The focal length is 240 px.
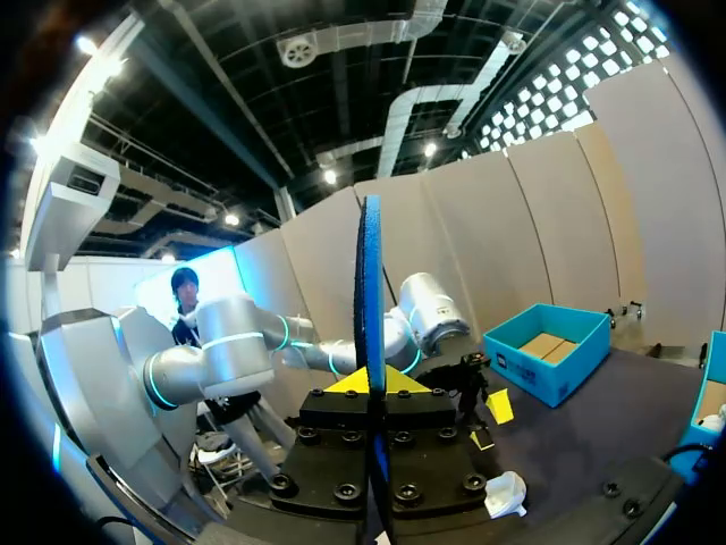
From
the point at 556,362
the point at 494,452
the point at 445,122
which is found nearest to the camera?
the point at 494,452

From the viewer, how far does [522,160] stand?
1639mm

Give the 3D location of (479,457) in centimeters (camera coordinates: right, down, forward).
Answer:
(24.0, 42.6, 41.9)

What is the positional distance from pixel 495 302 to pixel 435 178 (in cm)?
118.9

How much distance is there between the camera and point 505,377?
0.68 meters

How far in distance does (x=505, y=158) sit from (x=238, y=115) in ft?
14.31

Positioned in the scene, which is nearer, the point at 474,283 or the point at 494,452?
the point at 494,452

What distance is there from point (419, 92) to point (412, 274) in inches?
158.80

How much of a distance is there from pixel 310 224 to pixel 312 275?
42.0 centimetres

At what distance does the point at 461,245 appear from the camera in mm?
1911

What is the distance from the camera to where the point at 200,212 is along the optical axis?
4521mm

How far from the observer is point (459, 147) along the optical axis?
5.37m

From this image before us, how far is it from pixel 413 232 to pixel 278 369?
1605mm

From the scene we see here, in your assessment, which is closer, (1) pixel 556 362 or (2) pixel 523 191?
(1) pixel 556 362

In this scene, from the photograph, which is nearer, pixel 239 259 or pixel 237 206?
pixel 239 259

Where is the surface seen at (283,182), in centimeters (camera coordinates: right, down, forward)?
(-256.5, -258.7, 563.8)

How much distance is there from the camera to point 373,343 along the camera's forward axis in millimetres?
94

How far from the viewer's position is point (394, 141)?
5143mm

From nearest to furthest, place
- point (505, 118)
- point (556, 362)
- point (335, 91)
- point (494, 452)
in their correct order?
point (494, 452) < point (556, 362) < point (335, 91) < point (505, 118)

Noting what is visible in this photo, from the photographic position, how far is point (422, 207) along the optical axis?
187.6 cm

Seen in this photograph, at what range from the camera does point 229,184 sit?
4.71 m

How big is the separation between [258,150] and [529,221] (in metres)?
5.20

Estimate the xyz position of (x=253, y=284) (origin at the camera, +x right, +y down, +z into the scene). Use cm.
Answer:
(-110.0, 4.5, 188.9)
